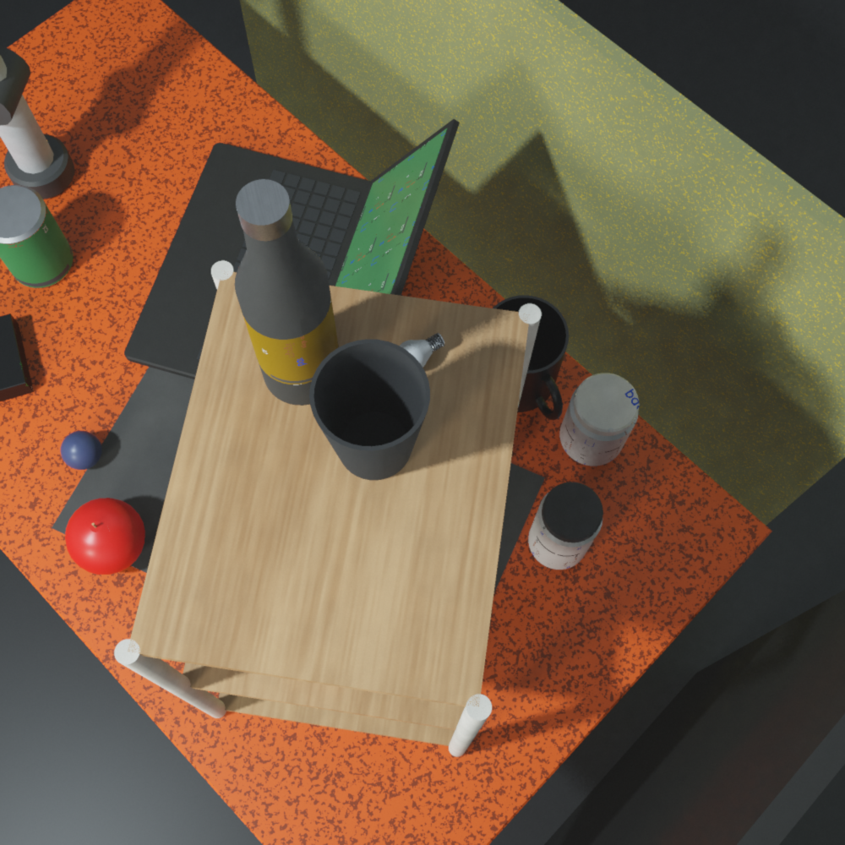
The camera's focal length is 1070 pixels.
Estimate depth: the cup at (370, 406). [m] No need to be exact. Around 0.79 metres.
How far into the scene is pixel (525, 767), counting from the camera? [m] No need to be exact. Around 1.07 metres.
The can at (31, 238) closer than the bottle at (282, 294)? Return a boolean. False
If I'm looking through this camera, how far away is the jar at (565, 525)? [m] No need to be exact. Around 1.03 metres.
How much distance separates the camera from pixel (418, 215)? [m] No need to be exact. Around 1.10 metres.
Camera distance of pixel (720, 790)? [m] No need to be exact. Around 0.88 metres.
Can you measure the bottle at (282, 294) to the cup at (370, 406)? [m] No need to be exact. Around 0.16 metres.
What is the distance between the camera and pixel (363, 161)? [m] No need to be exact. Around 1.75 metres.
